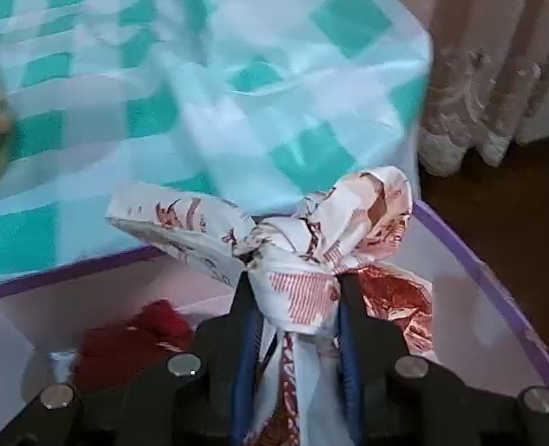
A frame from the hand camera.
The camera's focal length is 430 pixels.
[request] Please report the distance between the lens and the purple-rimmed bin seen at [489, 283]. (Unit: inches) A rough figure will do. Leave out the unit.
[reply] 10
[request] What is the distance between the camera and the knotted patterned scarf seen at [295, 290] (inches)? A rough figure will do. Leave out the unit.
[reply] 4
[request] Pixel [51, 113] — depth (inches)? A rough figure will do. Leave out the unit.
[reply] 13
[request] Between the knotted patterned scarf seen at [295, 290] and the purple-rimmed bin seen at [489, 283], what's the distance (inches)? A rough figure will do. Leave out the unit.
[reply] 8
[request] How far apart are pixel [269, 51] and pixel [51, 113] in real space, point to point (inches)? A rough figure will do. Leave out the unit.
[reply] 8
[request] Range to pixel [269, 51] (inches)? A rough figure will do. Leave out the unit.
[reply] 14
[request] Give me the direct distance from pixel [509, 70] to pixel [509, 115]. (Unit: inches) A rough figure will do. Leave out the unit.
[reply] 5
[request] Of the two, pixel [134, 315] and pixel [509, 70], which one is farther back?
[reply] pixel [509, 70]
